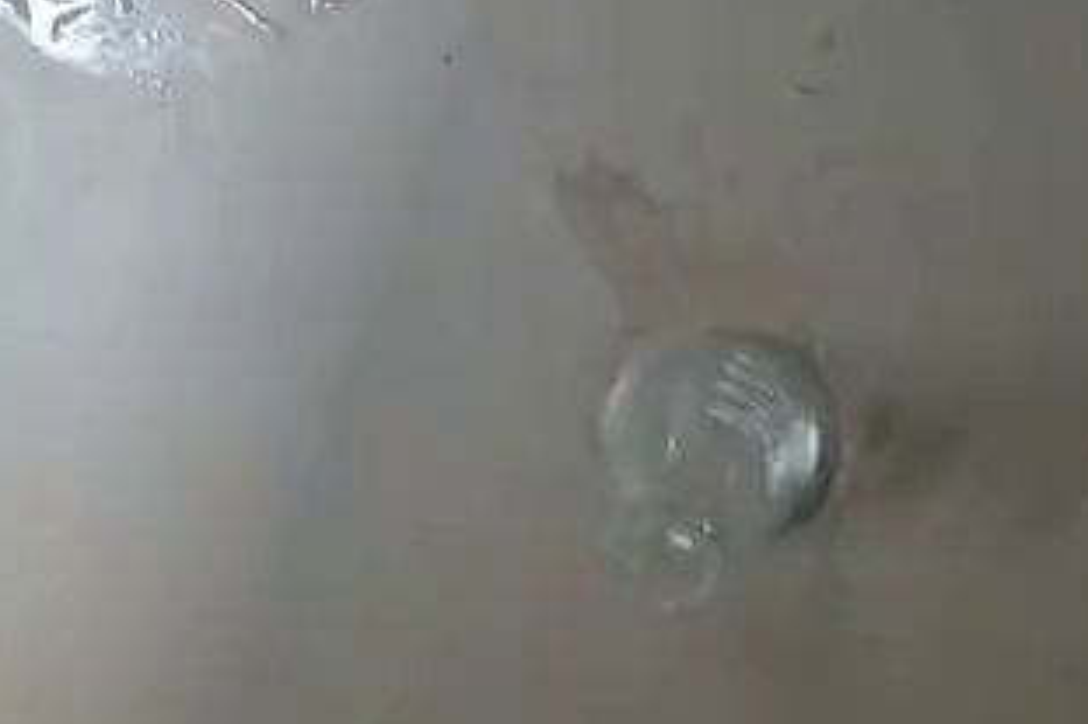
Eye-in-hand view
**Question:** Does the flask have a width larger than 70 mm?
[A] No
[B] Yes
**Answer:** B

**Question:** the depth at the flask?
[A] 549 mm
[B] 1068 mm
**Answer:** A

